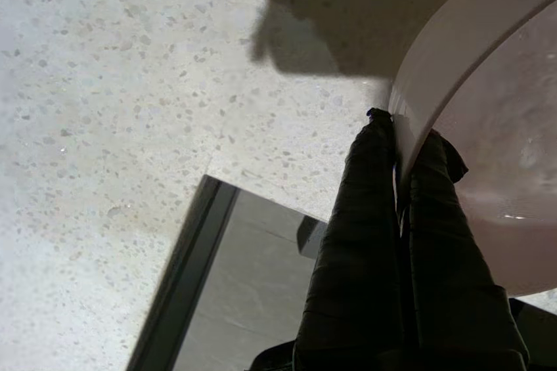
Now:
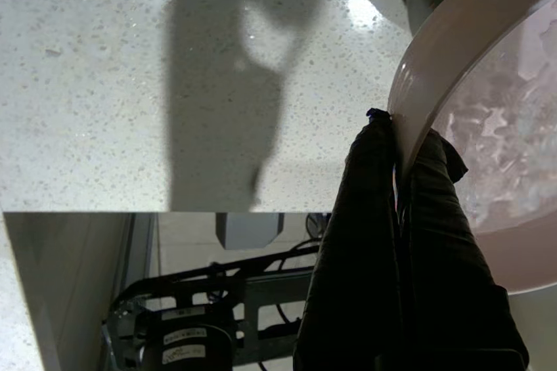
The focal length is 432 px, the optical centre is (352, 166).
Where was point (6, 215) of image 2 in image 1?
[204, 179]
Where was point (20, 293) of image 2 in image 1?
[155, 287]
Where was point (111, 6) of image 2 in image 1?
out of view
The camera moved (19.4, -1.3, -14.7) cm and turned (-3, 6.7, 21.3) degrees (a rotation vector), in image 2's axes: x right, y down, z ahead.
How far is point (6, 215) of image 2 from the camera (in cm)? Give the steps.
In image 1: (204, 179)
Lens distortion: too large to triangulate
Depth by eye ≈ 35.4 cm
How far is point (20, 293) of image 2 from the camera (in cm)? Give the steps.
In image 1: (155, 287)
Lens distortion: small
With the camera's turn undone = (155, 287) rotated by (3, -6.7, -21.3) degrees = (153, 344)
Disparity in x = 153 − 20 = 133 px
Pixels from centre = 153 − 352 = -199 px
Depth = (focal length × move right − pixels from centre × move ahead) / disparity = (432 × 19.4 − (-199) × (-14.7)) / 133 = (8380.8 − 2925.3) / 133 = 5455.5 / 133 = 41.0 cm
